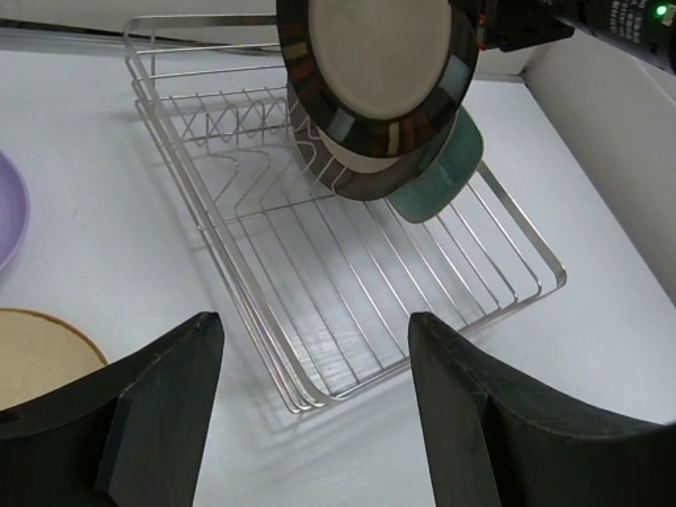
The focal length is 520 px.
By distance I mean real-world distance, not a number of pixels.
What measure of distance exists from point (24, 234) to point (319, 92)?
0.29 metres

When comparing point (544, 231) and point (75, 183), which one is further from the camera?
point (544, 231)

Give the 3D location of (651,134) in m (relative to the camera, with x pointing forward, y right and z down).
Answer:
(0.778, 0.474, -0.179)

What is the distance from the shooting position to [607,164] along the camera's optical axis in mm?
842

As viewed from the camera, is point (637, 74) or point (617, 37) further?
point (637, 74)

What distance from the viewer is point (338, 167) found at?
22.13 inches

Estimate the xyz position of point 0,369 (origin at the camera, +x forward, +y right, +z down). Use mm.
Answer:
(374, -251, 86)

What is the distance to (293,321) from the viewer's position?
491mm

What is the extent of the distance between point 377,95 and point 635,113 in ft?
1.78

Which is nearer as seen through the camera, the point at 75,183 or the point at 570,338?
the point at 75,183

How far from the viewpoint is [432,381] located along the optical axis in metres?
0.12

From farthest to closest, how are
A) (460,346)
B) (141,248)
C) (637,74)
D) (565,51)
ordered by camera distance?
1. (565,51)
2. (637,74)
3. (141,248)
4. (460,346)

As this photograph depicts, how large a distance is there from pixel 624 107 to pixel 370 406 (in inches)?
25.66

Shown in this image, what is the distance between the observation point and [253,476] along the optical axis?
1.334 ft

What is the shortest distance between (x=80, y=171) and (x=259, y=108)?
0.23m

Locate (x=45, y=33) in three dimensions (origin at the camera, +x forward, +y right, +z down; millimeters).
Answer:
(572, -329, -247)

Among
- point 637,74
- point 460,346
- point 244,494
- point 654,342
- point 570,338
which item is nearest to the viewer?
point 460,346

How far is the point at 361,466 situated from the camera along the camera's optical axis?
0.44m

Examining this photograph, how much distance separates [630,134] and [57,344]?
832 millimetres

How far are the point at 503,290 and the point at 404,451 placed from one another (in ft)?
0.81

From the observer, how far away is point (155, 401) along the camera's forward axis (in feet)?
0.31

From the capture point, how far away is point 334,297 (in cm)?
52.5

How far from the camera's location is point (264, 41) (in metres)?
0.70
